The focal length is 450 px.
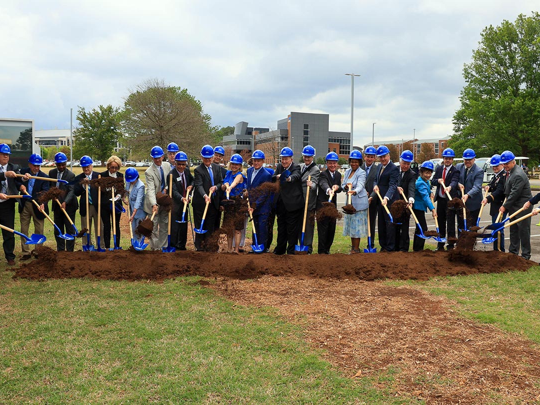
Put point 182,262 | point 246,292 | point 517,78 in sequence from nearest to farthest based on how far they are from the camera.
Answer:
point 246,292
point 182,262
point 517,78

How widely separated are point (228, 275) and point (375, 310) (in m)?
2.45

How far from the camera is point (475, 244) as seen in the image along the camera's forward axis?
322 inches

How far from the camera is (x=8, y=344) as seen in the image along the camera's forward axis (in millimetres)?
4446

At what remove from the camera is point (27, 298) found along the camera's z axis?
19.4ft

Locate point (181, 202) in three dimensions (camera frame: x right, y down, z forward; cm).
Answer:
(-171, 0, 867)

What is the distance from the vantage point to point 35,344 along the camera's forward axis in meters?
4.44

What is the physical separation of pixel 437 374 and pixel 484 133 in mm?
33936

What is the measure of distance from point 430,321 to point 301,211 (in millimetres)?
3926

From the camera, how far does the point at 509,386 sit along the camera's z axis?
3.81 metres

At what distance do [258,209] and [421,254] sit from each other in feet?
10.1

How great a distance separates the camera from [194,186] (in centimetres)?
869

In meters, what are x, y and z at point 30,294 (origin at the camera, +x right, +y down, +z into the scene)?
(-3.27, 1.25, 6.11)

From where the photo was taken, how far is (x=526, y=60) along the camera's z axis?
3304cm

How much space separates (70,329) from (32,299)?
4.57 feet

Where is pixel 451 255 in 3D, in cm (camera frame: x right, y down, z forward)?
(313, 92, 799)

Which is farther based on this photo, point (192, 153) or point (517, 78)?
point (192, 153)

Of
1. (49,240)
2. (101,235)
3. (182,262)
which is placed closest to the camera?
(182,262)

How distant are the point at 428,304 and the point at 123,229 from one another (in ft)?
30.9

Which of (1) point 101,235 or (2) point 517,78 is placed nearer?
(1) point 101,235

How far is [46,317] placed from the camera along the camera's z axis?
5.18 metres

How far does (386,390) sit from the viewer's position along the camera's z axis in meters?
3.69

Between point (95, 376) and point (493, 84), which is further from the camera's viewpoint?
point (493, 84)
